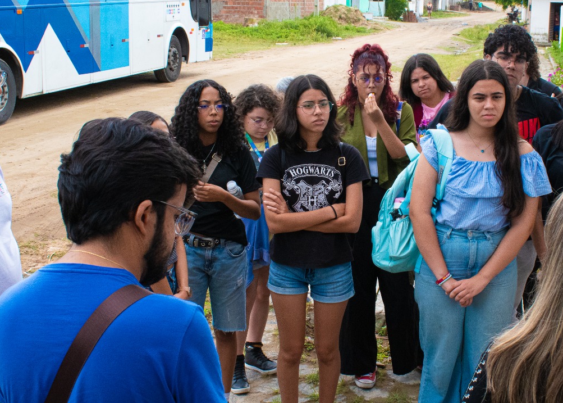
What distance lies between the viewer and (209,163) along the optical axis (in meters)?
3.56

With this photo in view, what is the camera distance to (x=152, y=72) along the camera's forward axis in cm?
1854

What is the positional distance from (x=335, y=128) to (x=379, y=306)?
2.23 m

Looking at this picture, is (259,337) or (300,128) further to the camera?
(259,337)

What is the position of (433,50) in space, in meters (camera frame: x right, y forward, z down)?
(6.59, 28.70, -6.55)

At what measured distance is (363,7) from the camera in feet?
200

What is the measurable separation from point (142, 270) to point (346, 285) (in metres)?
1.92

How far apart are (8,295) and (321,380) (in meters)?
2.23

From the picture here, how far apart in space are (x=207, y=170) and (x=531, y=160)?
5.34ft

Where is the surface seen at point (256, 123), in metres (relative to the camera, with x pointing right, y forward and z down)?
(-0.16, 4.24, -0.49)

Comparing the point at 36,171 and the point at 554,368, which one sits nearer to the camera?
the point at 554,368

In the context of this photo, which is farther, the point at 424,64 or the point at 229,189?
the point at 424,64

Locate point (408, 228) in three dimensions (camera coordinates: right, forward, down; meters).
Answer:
(0.61, 3.17, 0.13)

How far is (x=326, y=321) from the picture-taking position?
10.9 feet

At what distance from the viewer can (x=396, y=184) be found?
331 cm

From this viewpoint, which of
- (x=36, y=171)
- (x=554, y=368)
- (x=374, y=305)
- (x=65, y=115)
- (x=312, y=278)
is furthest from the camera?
(x=65, y=115)

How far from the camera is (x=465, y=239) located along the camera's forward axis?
2989 millimetres

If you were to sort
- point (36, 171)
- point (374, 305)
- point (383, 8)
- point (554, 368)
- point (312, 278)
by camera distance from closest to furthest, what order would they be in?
point (554, 368) → point (312, 278) → point (374, 305) → point (36, 171) → point (383, 8)

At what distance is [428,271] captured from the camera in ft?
10.1

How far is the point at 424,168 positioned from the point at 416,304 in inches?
50.1

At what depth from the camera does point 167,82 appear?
17.0 metres

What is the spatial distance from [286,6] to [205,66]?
61.2ft

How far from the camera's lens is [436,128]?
10.6 ft
